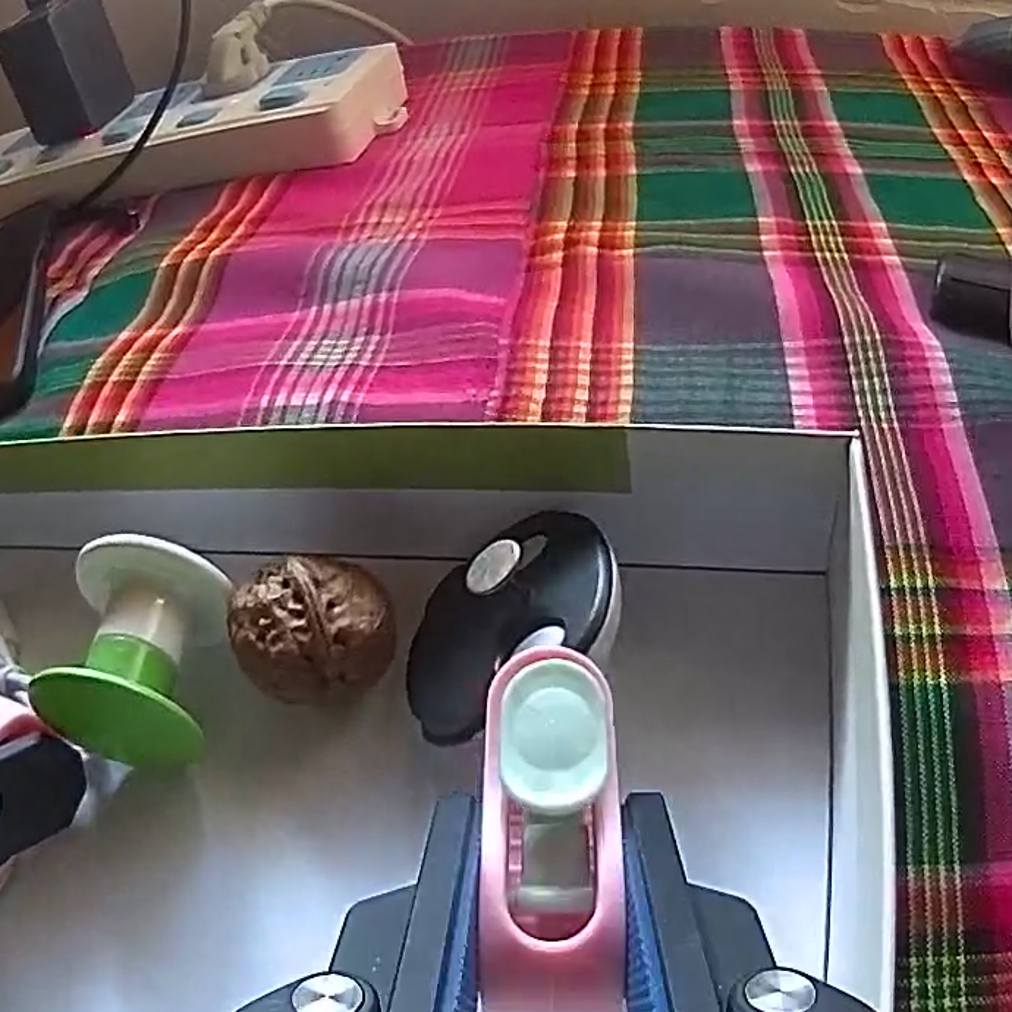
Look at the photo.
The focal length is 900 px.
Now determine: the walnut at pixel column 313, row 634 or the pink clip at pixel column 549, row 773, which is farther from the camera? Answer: the walnut
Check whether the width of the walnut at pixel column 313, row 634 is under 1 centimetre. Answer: no
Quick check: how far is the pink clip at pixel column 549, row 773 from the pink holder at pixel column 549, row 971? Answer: 2.6 centimetres
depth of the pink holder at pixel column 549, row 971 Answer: 10.0 centimetres
